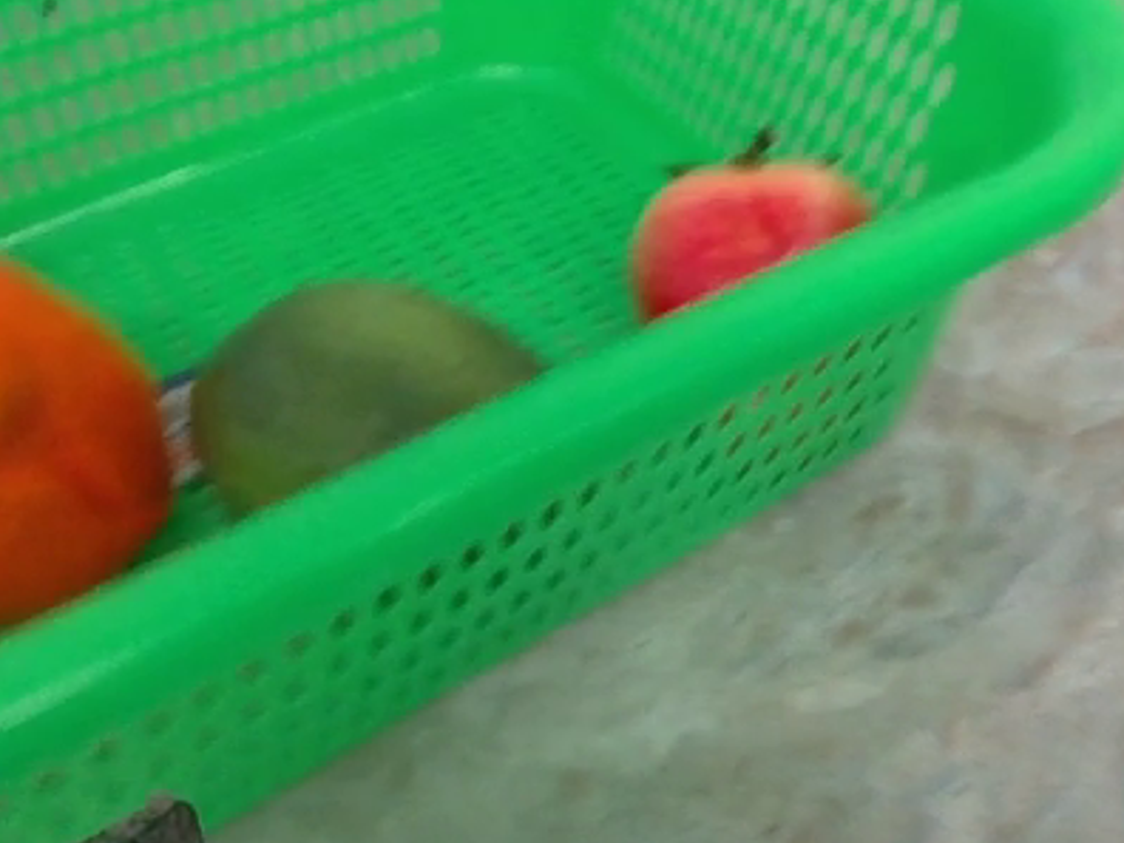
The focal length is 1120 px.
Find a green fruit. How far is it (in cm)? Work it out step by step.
Position in the image: (347, 370)
Edges: (194, 443), (464, 311)
Apparent size = √((464 − 194)² + (443 − 311)²) = 301 px
True size ≈ 5.6 cm
Depth = focal length × true size ÷ apparent size = 1120 × 5.6 ÷ 301 = 20.8 cm
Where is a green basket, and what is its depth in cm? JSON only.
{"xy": [214, 52], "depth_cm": 31.4}
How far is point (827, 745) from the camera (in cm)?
22.0
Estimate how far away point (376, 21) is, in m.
0.336
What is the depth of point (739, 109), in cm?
30.7
